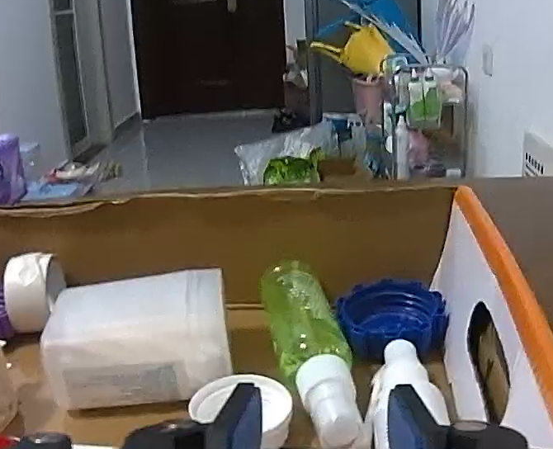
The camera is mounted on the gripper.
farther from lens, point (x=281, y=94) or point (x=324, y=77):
point (x=281, y=94)
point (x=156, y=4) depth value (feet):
15
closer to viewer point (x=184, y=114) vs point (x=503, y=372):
point (x=503, y=372)
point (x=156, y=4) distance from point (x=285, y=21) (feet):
3
